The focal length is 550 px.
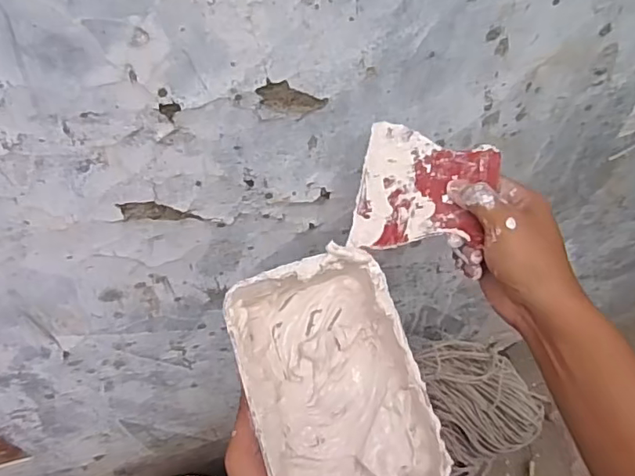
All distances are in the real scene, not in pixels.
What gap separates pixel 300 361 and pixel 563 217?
536mm

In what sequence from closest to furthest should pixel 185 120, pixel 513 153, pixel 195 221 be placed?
pixel 185 120, pixel 195 221, pixel 513 153

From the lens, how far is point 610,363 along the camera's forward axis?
363mm

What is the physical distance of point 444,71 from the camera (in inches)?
19.90

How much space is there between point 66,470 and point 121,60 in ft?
3.083

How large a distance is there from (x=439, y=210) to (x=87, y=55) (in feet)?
0.937

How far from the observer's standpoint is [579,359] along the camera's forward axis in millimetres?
372

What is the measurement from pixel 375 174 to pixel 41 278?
37.9cm

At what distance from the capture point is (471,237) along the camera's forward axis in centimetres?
41.2

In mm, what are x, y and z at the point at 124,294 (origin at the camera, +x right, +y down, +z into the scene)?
(-228, 67, 648)

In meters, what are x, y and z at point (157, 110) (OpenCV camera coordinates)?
(-0.131, -0.104, 0.450)

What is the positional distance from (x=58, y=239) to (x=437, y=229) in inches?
14.57

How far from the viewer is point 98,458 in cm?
105.3

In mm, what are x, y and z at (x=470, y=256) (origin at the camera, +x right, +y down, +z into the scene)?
(116, 14, 417)

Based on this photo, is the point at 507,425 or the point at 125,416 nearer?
the point at 507,425

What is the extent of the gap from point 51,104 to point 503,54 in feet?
1.284

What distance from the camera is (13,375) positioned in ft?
2.370

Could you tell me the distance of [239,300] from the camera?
393 mm

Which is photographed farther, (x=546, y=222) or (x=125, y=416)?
(x=125, y=416)

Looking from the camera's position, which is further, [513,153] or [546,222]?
[513,153]

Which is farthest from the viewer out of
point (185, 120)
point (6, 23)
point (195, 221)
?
point (195, 221)

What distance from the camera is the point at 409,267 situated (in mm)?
780

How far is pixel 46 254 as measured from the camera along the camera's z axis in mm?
556
